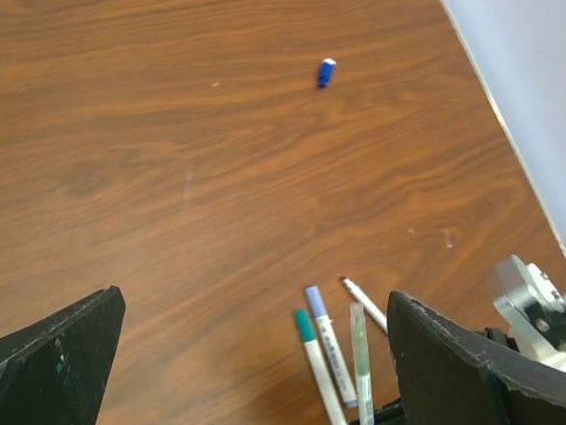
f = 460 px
farther of the spot at pixel (x=77, y=199) and the tiny blue plastic cap @ (x=326, y=72): The tiny blue plastic cap @ (x=326, y=72).
point-to-point distance the spot at pixel (x=77, y=199)–the tiny blue plastic cap @ (x=326, y=72): 31.7 cm.
estimated depth of the spot at pixel (x=36, y=210): 35.9 cm.
depth at the spot at pixel (x=138, y=29): 45.1 cm.
depth to the spot at pixel (x=196, y=241): 41.5 cm.
distant one of the spot at pixel (x=202, y=284), the spot at pixel (x=499, y=419): The spot at pixel (x=202, y=284).
the spot at pixel (x=438, y=209) observed depth: 58.3 cm.
